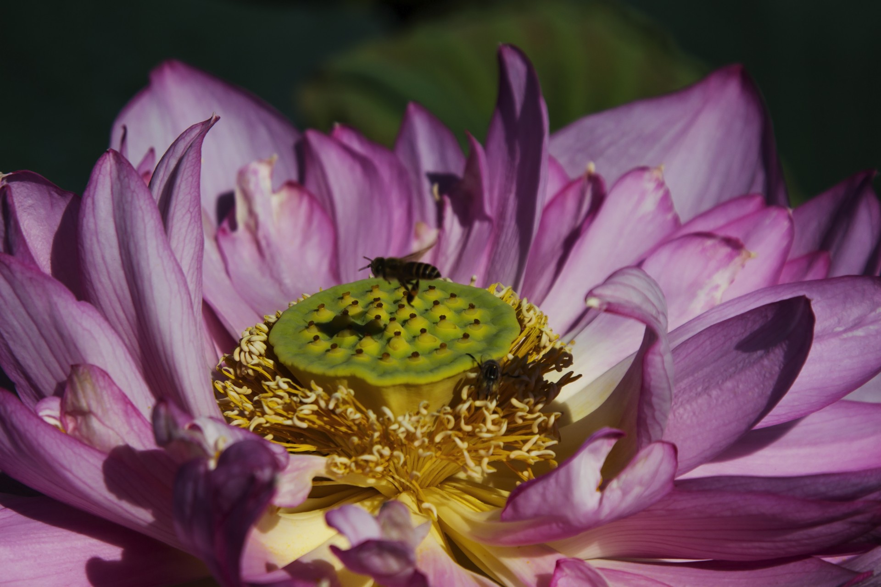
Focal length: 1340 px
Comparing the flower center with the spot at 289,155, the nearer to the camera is the flower center.
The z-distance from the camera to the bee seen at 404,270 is 0.196 m.
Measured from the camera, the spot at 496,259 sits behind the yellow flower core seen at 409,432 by 0.040 m.
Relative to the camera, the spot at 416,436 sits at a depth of 0.184 m.
